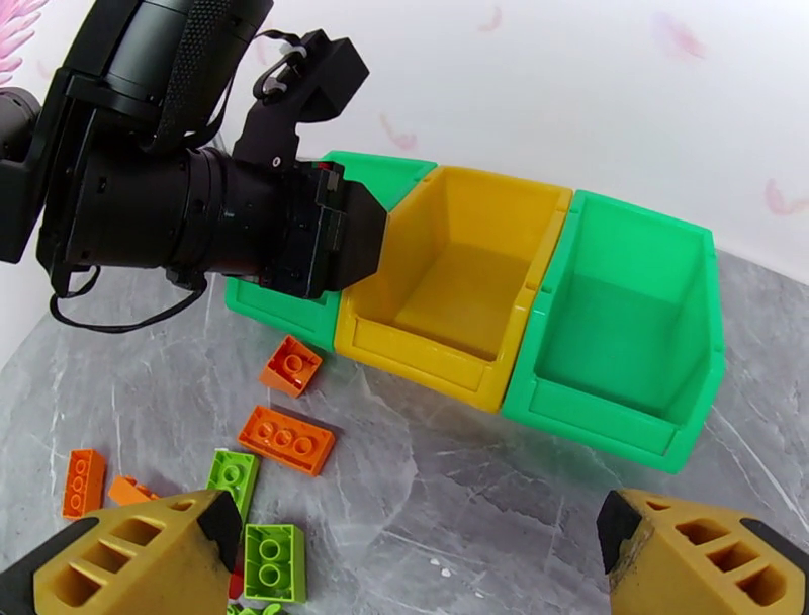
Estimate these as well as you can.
### From the camera's point of view, which way should the gripper move to get away from the light green lego at column 273, row 547, left or right?
A: right
B: left
A: right

### For the light green lego at column 273, row 547 to switch to the other side of the gripper, must it move left or right in the camera's view?
A: right
B: left
A: right

